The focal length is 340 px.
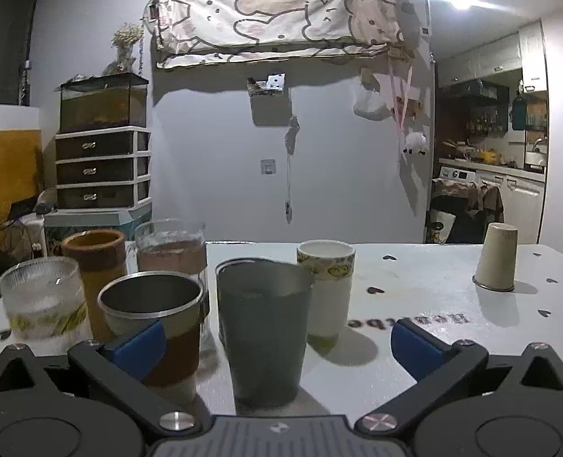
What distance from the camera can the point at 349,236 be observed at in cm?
133.3

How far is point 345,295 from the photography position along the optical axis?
1.181ft

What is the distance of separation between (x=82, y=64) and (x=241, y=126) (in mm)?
752

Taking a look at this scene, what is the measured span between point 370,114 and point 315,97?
8.62 inches

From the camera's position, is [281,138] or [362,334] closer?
[362,334]

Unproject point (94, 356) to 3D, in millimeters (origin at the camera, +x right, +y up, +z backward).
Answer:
(-53, -36, -82)

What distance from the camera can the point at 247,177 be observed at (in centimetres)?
128.2

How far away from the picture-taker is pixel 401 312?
0.430 m

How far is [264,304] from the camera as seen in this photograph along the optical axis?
0.758 feet

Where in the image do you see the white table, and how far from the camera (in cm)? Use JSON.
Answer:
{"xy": [417, 274], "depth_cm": 56.1}

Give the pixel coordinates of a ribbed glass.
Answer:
(42, 297)

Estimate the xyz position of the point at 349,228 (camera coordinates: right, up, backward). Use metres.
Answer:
(0.267, -0.001, -1.327)

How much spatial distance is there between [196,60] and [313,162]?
0.587 m

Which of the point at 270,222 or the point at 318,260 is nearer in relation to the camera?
the point at 318,260

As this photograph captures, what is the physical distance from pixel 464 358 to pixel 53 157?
5.137 feet

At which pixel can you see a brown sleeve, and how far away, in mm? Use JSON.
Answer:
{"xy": [179, 357], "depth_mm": 230}

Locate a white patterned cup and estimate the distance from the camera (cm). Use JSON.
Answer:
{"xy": [326, 288], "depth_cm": 34.9}

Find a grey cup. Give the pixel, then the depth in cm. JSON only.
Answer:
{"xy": [263, 329], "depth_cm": 23.6}

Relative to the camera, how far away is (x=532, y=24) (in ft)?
4.881

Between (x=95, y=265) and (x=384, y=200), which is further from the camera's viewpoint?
(x=384, y=200)

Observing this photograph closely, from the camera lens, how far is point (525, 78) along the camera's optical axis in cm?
172.2

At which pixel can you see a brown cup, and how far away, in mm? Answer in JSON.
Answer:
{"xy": [95, 269], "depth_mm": 297}

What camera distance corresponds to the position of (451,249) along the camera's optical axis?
71.3cm
